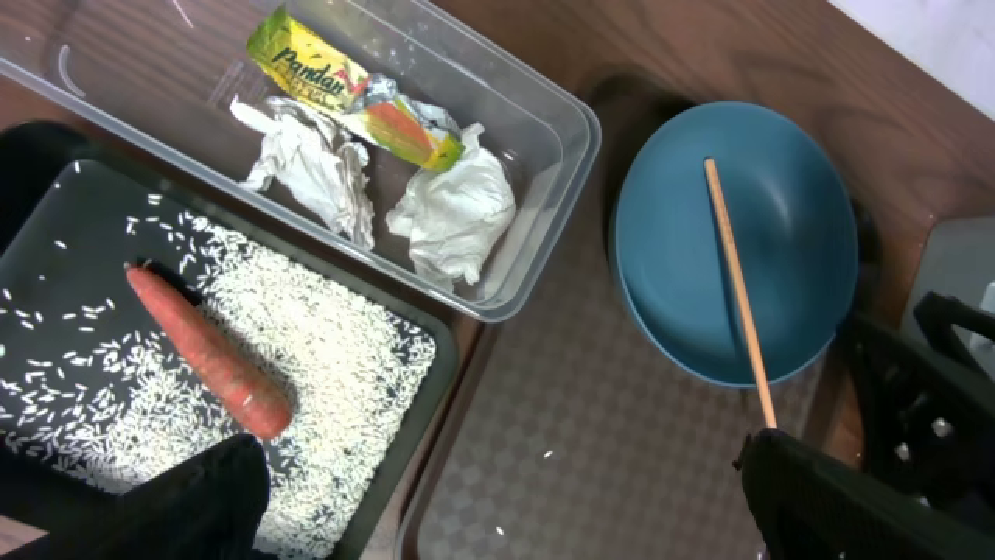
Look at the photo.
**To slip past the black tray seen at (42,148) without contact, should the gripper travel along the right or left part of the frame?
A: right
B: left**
A

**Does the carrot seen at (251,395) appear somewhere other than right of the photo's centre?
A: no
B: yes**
B

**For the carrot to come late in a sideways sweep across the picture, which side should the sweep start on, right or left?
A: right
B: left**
A

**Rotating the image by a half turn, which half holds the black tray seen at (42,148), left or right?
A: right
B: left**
A

